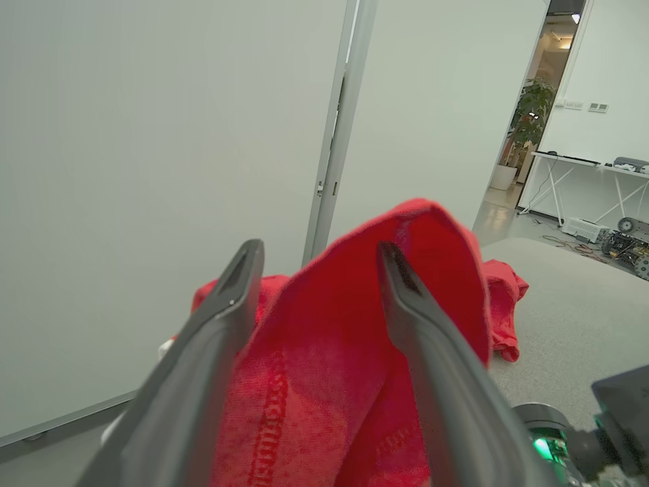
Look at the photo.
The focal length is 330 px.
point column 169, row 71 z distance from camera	452 mm
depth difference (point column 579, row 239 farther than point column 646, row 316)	2517 mm
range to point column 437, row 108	962 mm
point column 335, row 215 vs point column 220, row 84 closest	point column 220, row 84
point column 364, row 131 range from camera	800 mm
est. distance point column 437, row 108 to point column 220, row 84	685 mm
